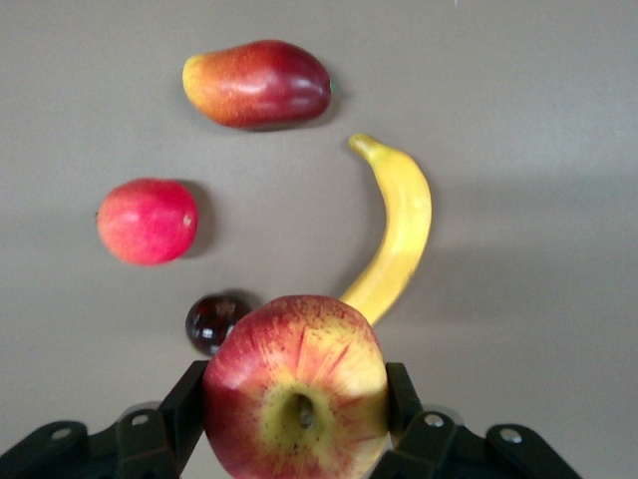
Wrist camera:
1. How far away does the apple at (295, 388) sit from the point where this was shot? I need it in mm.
129
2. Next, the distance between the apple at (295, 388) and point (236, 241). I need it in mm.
257
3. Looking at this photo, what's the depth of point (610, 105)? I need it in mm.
325
